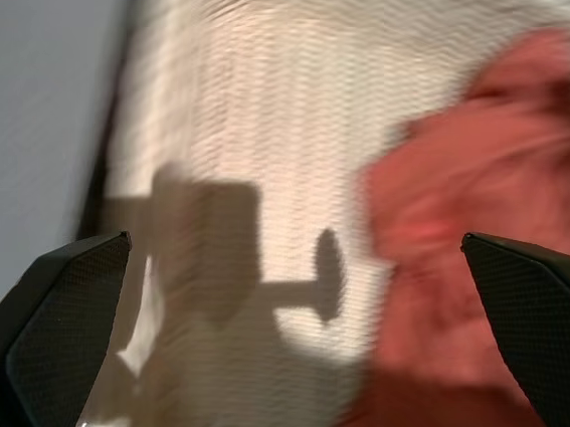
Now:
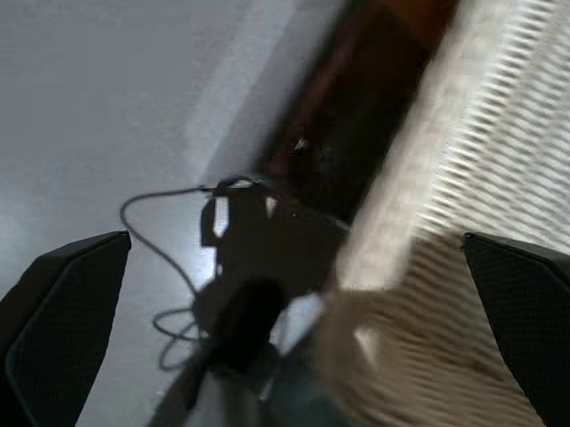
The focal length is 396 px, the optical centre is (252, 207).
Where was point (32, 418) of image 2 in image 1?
on the gripper
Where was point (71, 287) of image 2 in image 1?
on the gripper
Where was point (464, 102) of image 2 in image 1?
moved
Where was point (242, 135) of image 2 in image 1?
hidden
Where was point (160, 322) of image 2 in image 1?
out of view
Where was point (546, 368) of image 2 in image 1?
on the gripper
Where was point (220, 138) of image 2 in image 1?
hidden
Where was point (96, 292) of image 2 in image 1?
on the gripper
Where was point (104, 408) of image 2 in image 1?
out of view
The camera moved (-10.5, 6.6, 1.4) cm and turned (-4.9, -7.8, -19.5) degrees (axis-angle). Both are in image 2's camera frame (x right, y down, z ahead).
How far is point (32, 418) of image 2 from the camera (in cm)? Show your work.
Same point in image 1: it moves with the camera, so can't triangulate
Estimated depth ~ 6.6 cm
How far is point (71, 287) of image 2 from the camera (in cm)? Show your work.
Same point in image 1: it moves with the camera, so can't triangulate
Estimated depth ~ 8.2 cm
